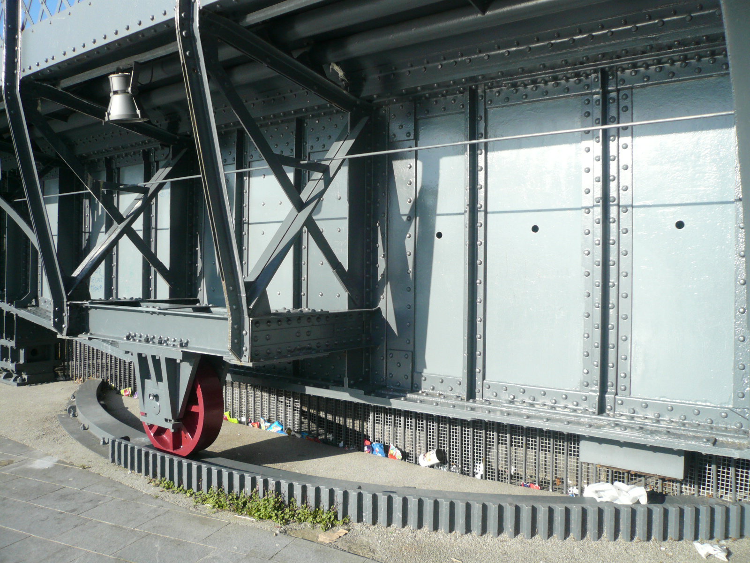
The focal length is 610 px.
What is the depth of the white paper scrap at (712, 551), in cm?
341.2
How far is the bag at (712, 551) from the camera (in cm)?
341.2
